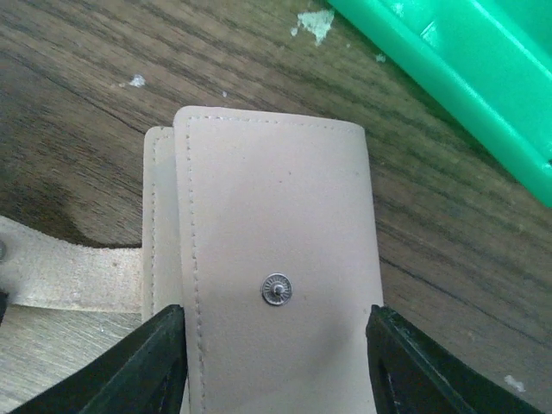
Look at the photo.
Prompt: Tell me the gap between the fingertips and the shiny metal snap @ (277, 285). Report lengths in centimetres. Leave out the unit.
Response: 1.3

